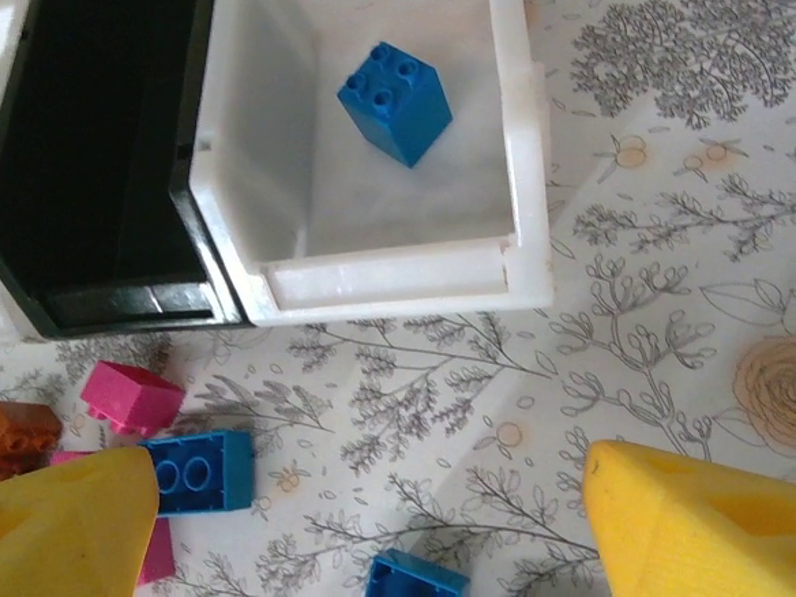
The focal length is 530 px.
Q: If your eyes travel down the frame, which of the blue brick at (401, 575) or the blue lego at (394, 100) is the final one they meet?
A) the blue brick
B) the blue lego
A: A) the blue brick
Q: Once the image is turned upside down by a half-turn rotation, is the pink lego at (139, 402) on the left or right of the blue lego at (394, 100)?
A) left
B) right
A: B) right
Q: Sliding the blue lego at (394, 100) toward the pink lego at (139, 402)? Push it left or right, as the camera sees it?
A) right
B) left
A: B) left
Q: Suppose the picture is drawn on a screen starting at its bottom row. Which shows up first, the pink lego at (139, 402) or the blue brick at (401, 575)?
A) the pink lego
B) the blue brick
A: B) the blue brick
